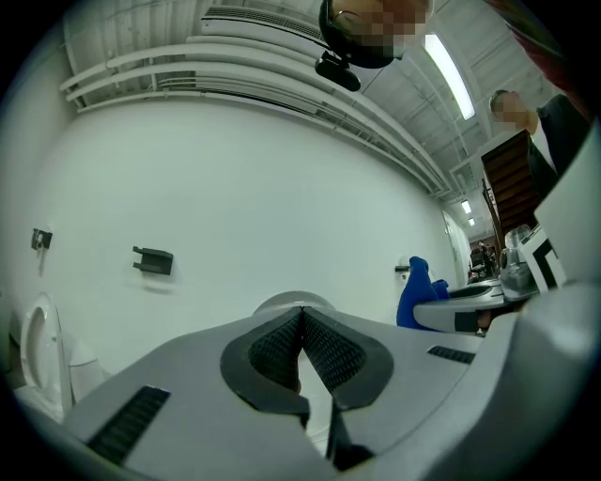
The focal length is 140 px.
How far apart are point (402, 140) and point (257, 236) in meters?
2.386

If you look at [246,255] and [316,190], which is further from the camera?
[316,190]

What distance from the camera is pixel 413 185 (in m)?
2.232

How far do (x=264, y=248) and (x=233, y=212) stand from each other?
10.85 inches

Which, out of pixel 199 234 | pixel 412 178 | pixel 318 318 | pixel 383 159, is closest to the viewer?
pixel 318 318

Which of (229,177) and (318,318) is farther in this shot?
(229,177)

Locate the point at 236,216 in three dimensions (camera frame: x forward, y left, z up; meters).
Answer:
(0.762, 0.367, 0.126)

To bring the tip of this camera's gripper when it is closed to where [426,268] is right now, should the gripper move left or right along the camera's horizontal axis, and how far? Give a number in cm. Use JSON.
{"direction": "right", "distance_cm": 14.8}

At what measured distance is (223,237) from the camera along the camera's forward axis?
2.301 ft

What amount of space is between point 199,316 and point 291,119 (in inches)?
75.16

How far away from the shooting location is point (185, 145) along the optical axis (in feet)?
2.455

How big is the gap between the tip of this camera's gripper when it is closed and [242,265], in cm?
66.9

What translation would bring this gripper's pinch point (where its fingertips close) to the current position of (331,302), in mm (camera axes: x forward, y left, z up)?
(719, -191, -353)

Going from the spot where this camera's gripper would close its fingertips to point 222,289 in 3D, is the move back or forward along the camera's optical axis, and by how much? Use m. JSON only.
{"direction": "forward", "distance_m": 0.509}

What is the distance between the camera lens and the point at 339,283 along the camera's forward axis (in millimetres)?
897

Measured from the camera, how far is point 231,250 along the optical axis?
697 mm

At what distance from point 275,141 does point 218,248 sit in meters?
1.022

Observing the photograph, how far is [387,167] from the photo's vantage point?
1.883 metres

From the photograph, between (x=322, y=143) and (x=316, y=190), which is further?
(x=322, y=143)

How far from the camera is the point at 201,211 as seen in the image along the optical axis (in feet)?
2.255

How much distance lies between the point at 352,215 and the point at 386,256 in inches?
19.98

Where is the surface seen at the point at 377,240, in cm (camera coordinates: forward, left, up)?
(120.0, -71.4, -2.3)

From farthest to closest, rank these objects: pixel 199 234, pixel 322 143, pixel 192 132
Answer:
1. pixel 322 143
2. pixel 192 132
3. pixel 199 234

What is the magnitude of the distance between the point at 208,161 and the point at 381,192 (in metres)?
1.766

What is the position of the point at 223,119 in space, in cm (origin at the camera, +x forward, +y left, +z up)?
(94.8, 69.3, 106.8)

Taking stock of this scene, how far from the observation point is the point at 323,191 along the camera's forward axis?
1.108 m

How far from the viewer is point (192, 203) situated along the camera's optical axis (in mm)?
676
